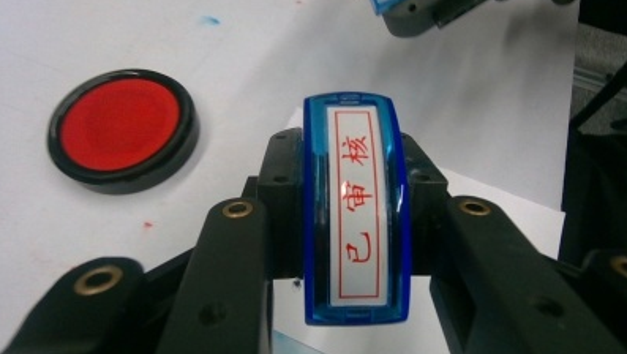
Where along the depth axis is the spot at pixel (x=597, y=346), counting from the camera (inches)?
approximately 1.7 inches
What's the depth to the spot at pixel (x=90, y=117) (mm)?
approximately 170 millimeters
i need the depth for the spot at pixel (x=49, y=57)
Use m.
approximately 0.204 meters
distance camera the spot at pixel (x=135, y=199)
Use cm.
approximately 16.4 centimeters
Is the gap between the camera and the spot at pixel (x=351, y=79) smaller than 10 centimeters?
no
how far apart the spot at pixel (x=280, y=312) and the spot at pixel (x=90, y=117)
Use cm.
approximately 13.1 centimeters
